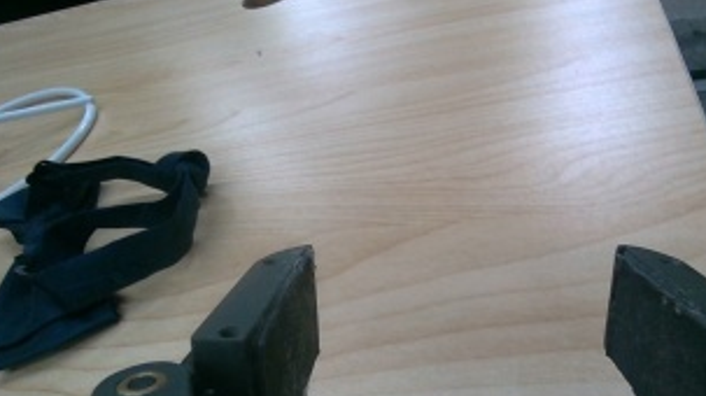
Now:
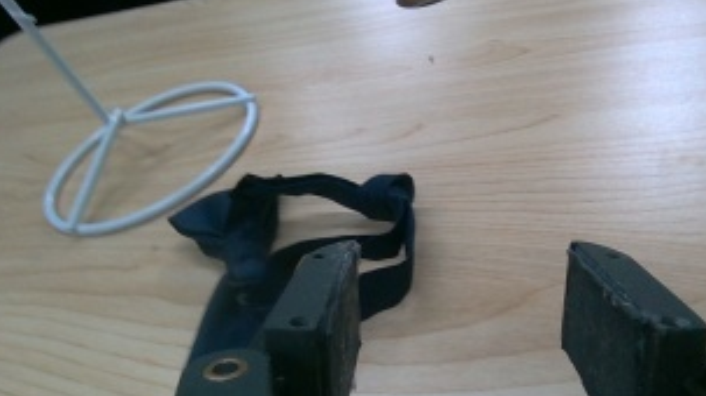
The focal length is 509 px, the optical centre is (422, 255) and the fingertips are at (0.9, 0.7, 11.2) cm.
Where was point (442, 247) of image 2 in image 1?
[232, 213]
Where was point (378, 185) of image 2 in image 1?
[168, 162]
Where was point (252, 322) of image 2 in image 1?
[43, 295]
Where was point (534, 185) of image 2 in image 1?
[322, 153]
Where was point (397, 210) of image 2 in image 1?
[175, 181]
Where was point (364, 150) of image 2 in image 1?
[184, 137]
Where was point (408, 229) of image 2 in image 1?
[184, 196]
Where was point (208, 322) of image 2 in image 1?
out of view
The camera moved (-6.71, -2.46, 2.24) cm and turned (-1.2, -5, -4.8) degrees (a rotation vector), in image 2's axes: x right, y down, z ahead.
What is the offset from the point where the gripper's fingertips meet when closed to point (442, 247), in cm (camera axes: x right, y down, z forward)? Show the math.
Same point in image 1: (232, 213)
Lens distortion: small
Without the rotation = (232, 213) rotated by (1.2, 5, 4.8) degrees = (285, 190)
Shift in x = 285 − 442 = -157 px
Pixels from centre = 285 − 422 = -137 px
Depth = (focal length × move right − pixels from centre × move ahead) ÷ shift = (509 × (-6.71) − (-137) × 2.24) ÷ (-157) = (-3415.39 − (-306.88)) ÷ (-157) = -3108.51 ÷ (-157) = 19.8 cm
Right of the camera = (x − centre x) × depth ÷ focal length = (442 − 422) × 19.8 ÷ 509 = 0.8 cm
Down from the camera = (y − centre y) × depth ÷ focal length = (247 − 255) × 19.8 ÷ 509 = -0.3 cm
From the fingertips = (right, down, depth) − fingertips = (0.8, -0.3, 19.8) − (0.9, 0.7, 11.2) = (-0.1, -1.0, 8.6) cm
Is that point where the fingertips would close? no
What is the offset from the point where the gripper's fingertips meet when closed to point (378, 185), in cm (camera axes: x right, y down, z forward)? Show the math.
Same point in image 1: (168, 162)
Lens distortion: small
Without the rotation = (168, 162) rotated by (1.2, 5, 4.8) degrees = (229, 136)
Shift in x = 229 − 378 = -149 px
Pixels from centre = 229 − 422 = -193 px
Depth = (focal length × move right − pixels from centre × move ahead) ÷ shift = (509 × (-6.71) − (-193) × 2.24) ÷ (-149) = (-3415.39 − (-432.32)) ÷ (-149) = -2983.07 ÷ (-149) = 20.0 cm
Right of the camera = (x − centre x) × depth ÷ focal length = (378 − 422) × 20.0 ÷ 509 = -1.7 cm
Down from the camera = (y − centre y) × depth ÷ focal length = (185 − 255) × 20.0 ÷ 509 = -2.8 cm
From the fingertips = (right, down, depth) − fingertips = (-1.7, -2.8, 20.0) − (0.9, 0.7, 11.2) = (-2.6, -3.5, 8.8) cm
Is that point where the fingertips would close? no
